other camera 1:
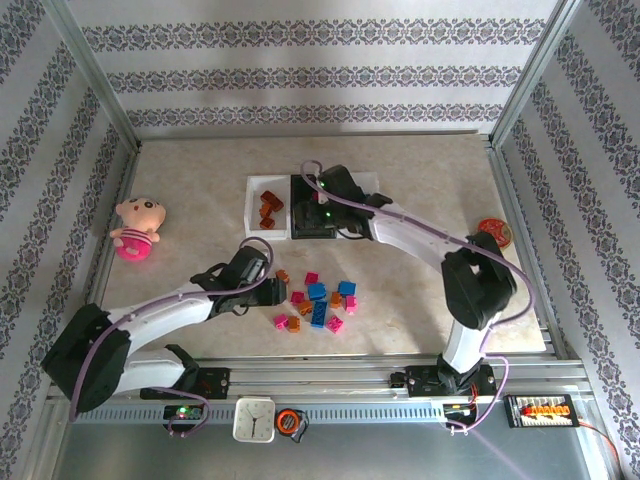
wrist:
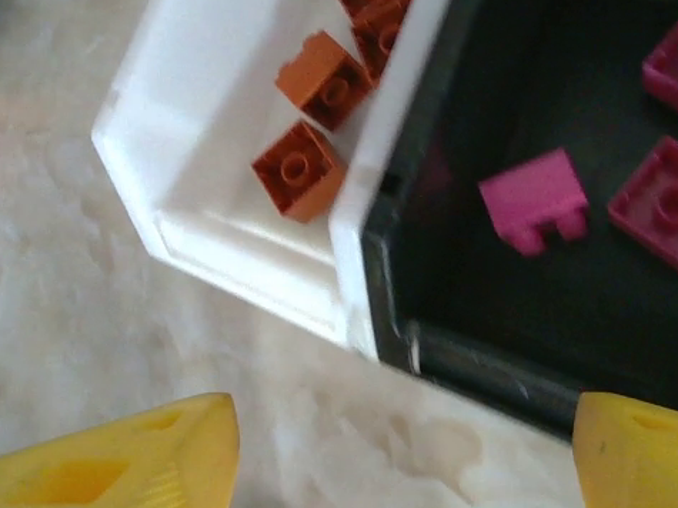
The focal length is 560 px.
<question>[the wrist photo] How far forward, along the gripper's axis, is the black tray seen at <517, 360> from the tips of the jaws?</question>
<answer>About 6.5 cm</answer>
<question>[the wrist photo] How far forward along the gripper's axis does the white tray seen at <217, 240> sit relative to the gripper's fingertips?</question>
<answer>About 12.5 cm</answer>
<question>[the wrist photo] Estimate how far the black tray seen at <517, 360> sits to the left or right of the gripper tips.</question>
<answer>Right 3.5 cm</answer>
